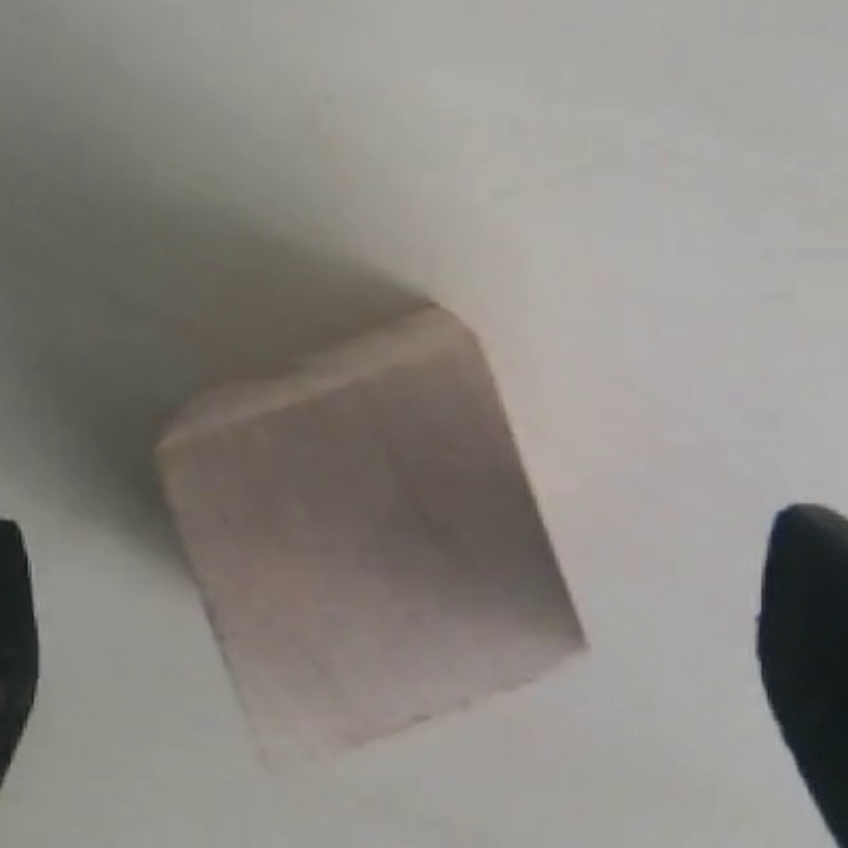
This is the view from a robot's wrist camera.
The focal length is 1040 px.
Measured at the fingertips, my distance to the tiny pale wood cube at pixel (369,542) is 0.008 m.
